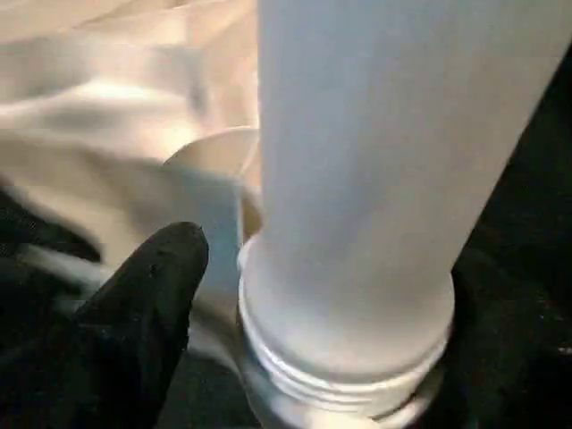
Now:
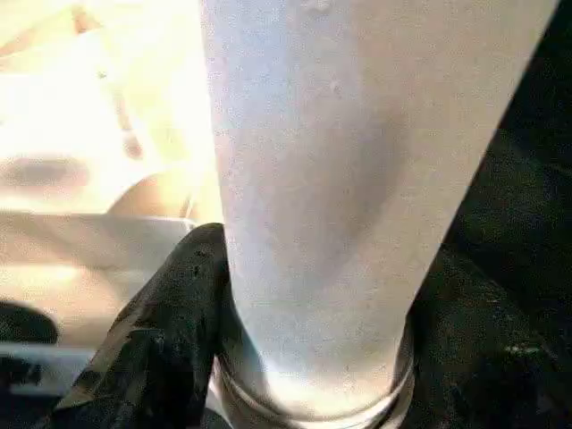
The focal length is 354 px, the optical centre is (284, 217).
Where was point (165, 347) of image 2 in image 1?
on the gripper
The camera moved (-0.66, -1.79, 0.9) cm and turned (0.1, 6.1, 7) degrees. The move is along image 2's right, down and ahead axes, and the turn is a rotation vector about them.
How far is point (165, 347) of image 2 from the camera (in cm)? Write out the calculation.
Same point in image 1: it moves with the camera, so can't triangulate
Depth by eye ≈ 6.0 cm
